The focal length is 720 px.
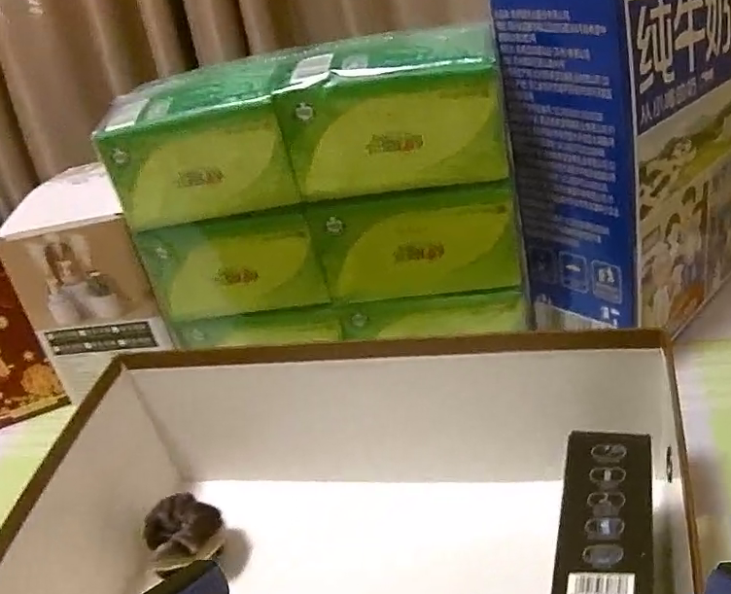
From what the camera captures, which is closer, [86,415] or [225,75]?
[86,415]

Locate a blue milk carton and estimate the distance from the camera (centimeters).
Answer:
(630,130), 39.2 centimeters

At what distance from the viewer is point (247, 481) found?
1.611ft

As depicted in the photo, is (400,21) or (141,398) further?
(400,21)

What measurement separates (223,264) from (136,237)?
2.62 inches

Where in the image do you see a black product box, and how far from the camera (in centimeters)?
[603, 568], 28.2 centimeters

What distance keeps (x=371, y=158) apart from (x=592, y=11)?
6.20 inches

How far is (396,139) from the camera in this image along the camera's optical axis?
0.430m

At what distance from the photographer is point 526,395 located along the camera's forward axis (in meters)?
0.392

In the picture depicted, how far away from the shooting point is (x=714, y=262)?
21.09 inches

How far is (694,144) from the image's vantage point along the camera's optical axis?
0.454 meters

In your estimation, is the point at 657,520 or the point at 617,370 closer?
the point at 657,520

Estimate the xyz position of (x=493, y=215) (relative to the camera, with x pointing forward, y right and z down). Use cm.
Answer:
(45.1, 7.9, -5.2)

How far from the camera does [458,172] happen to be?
1.435 feet

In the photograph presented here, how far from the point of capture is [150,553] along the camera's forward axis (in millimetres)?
451

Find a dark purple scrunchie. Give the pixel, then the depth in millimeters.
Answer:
(185, 526), 420 millimeters

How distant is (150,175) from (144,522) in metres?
0.228

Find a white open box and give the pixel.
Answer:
(392, 402)

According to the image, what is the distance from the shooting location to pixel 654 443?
36.7cm

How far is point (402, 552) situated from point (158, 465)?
184 mm

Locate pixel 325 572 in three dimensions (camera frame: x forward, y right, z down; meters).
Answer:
(0.411, -0.027, 0.162)
